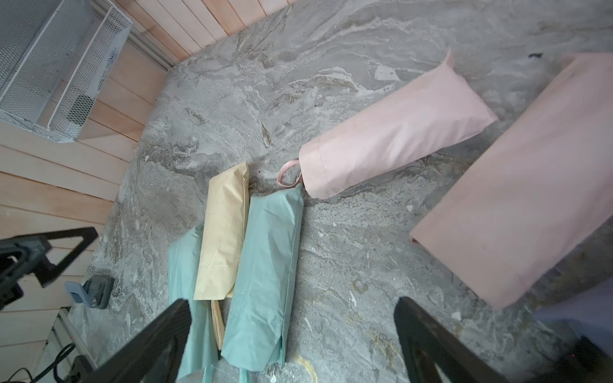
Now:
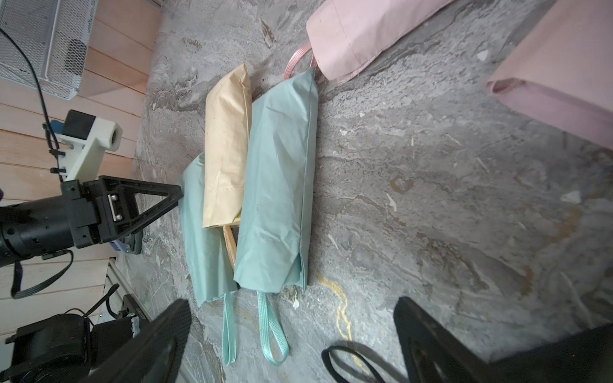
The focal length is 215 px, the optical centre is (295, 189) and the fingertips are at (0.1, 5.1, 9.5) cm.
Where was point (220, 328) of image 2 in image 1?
out of view
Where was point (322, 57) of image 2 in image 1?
[309, 183]
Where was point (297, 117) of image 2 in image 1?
[287, 221]
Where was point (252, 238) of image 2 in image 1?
[243, 320]
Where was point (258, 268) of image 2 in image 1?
[247, 348]
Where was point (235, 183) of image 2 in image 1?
[230, 263]
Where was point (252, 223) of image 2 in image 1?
[245, 306]
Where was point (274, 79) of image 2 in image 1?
[268, 174]
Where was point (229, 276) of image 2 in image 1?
[213, 349]
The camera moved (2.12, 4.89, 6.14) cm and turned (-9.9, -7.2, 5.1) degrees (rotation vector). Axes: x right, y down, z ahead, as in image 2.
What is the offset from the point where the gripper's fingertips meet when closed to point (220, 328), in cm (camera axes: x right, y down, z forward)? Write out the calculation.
Match in image 1: out of view, so can't triangulate
Estimated depth ≈ 26.1 cm
Right of the camera ≈ -9.1 cm
Down from the camera ≈ 15.8 cm
Offset = (right, down, depth) - fingertips = (-9.1, 15.8, 26.1) - (0.1, 5.1, 9.5) = (-9.2, 10.7, 16.6) cm
Would the fingertips close on that exact spot? no
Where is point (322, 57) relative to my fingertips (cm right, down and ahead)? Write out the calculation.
Match in image 1: (309, 183)
Lens distortion: small, but non-square pixels can throw off triangulation
Estimated depth ≈ 16.9 cm
Right of the camera ≈ 2.2 cm
Down from the camera ≈ -9.7 cm
Offset = (right, down, depth) - fingertips = (2.2, -9.7, 16.9) - (0.1, 5.1, 9.5) = (2.1, -14.8, 7.4) cm
Would the fingertips close on that exact spot? no
